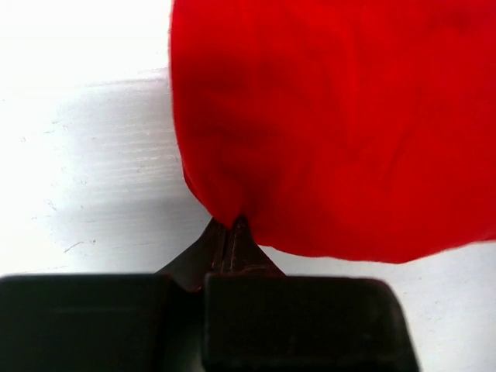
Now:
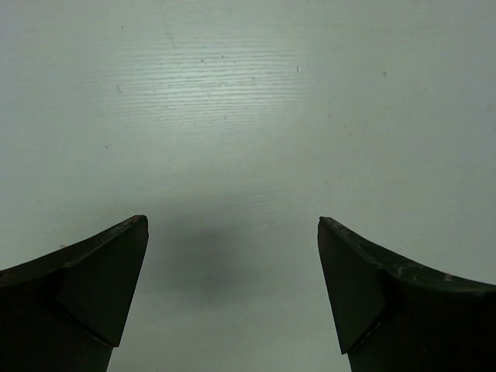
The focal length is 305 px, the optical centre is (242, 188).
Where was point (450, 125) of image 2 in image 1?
out of view
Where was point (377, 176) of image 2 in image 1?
hidden
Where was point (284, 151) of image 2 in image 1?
hidden
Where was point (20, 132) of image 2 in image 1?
out of view
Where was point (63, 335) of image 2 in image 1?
on the gripper
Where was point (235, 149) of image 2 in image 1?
hidden
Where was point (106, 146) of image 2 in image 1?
out of view
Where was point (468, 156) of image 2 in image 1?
out of view
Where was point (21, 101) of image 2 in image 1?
out of view
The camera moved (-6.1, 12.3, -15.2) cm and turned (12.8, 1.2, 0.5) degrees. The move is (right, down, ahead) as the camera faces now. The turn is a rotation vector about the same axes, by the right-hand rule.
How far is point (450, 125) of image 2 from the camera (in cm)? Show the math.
Match in image 1: out of view, so can't triangulate
Estimated depth ≈ 32.2 cm
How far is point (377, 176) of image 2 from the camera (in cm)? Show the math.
Match in image 1: hidden, so can't triangulate
Estimated depth ≈ 31.8 cm
